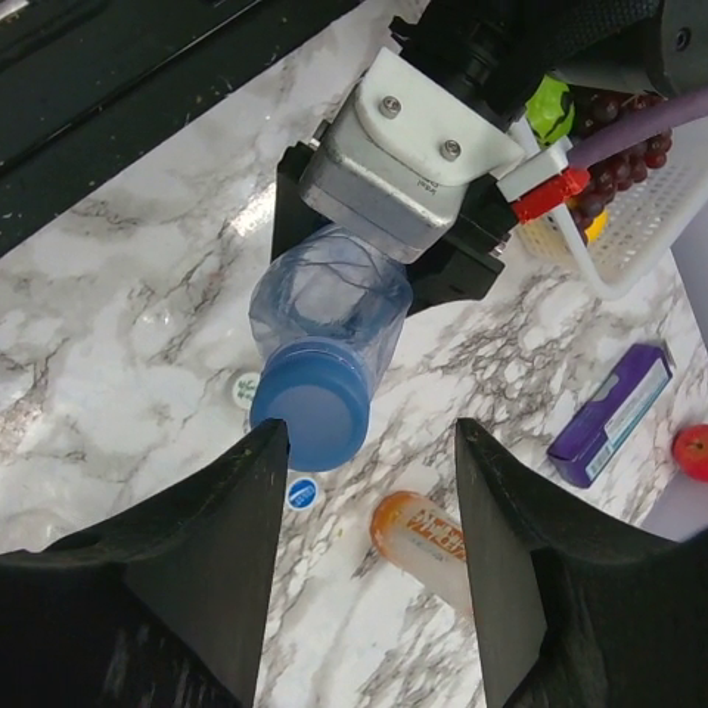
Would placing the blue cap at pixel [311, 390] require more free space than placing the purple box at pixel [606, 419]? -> no
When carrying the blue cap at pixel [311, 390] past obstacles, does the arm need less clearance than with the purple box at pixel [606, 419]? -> yes
